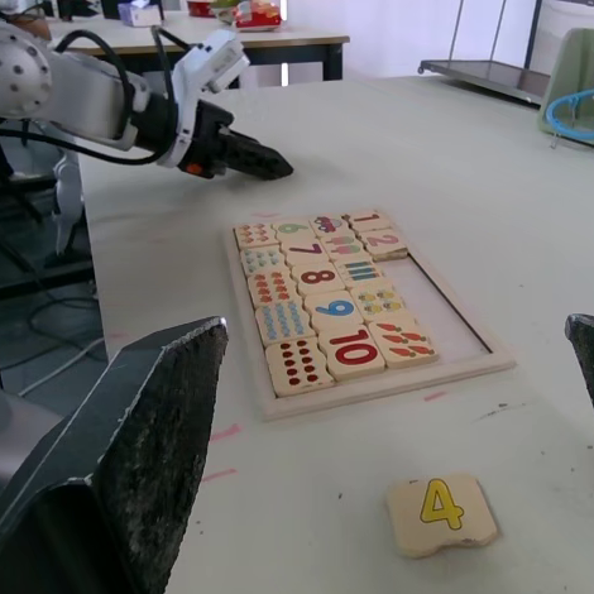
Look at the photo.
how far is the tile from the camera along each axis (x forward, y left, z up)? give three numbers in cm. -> (17.9, -3.3, -7.7)
